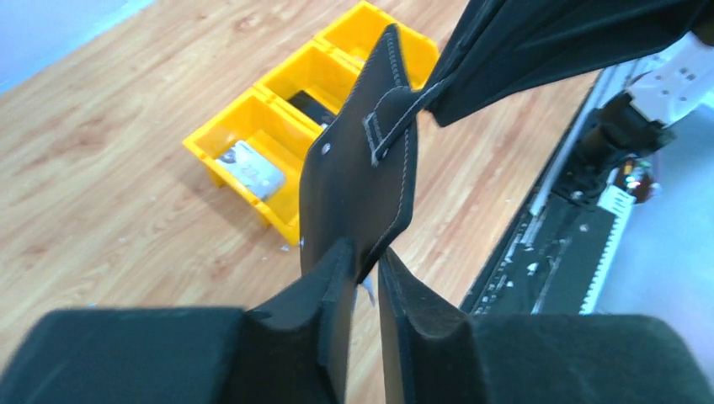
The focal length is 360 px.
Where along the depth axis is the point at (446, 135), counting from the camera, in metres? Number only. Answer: 0.574
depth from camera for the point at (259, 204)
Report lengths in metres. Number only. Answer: 0.414
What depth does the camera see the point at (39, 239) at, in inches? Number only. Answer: 17.6
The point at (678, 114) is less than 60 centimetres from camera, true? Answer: yes
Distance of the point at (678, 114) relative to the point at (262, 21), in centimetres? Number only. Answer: 62.5
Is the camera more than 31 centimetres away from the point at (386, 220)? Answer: no
